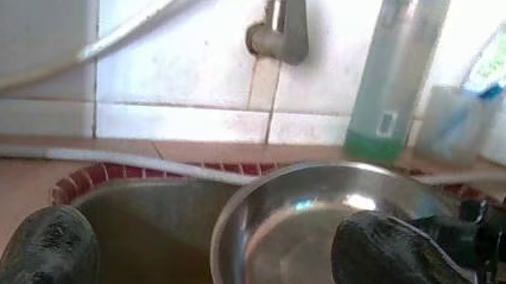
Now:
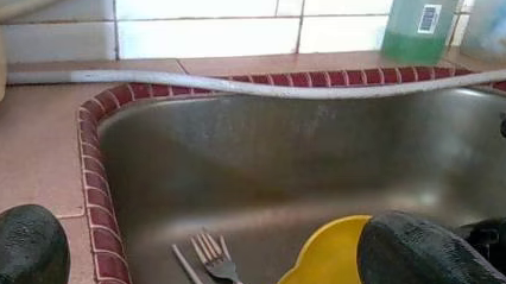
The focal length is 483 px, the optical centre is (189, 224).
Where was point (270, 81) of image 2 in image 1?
[240, 170]
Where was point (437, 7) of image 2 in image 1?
[394, 114]
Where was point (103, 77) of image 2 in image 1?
[79, 156]
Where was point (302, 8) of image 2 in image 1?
[272, 104]
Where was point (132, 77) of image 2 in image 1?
[107, 158]
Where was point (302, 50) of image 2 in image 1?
[271, 141]
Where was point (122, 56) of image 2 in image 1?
[99, 135]
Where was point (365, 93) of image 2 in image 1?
hidden
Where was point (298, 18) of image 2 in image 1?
[268, 112]
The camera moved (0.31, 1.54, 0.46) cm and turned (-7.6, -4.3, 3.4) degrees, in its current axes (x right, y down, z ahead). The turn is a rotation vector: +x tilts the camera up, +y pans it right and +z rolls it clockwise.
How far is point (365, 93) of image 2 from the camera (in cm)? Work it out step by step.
Same point in image 1: hidden, so can't triangulate
Depth by eye ≈ 43.2 cm
